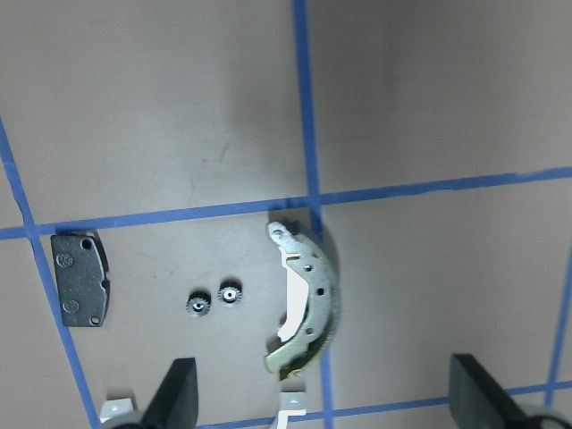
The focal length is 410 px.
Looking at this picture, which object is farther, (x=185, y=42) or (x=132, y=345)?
(x=132, y=345)

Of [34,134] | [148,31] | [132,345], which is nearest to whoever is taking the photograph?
[148,31]

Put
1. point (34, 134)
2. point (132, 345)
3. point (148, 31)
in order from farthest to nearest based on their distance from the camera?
point (132, 345) > point (34, 134) > point (148, 31)

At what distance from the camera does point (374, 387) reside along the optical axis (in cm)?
42.9

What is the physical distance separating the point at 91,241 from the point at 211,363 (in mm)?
164

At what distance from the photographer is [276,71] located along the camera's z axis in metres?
0.316

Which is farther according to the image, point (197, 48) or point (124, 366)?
point (124, 366)

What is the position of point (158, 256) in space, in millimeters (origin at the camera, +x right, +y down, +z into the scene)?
(-114, 36, 365)

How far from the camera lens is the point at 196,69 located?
1.025 ft

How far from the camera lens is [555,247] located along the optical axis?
38.2cm

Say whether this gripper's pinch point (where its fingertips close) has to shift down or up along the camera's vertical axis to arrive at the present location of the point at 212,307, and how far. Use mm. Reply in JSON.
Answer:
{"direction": "down", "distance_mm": 27}

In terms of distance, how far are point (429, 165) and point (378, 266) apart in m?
0.101

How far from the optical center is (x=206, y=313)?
0.377 metres

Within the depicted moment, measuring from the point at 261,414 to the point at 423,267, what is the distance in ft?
0.744

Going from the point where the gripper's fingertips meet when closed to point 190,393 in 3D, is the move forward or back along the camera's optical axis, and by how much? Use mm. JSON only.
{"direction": "back", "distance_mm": 23}

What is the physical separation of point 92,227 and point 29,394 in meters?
0.197

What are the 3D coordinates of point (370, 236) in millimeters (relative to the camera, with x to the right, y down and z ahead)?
(73, 18, 369)

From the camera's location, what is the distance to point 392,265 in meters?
0.380

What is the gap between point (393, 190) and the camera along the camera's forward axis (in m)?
0.355

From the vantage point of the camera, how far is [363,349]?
411mm

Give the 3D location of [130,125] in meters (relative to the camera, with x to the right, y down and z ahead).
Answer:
(-0.124, -0.071, 0.324)

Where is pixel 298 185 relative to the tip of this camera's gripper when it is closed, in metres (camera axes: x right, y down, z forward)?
(-0.003, -0.083, 0.189)

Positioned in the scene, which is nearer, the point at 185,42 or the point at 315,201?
the point at 185,42

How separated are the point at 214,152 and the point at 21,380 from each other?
298 mm

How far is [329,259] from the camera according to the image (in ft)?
1.146

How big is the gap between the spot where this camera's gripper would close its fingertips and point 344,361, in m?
0.273

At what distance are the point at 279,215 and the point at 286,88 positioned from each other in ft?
0.344
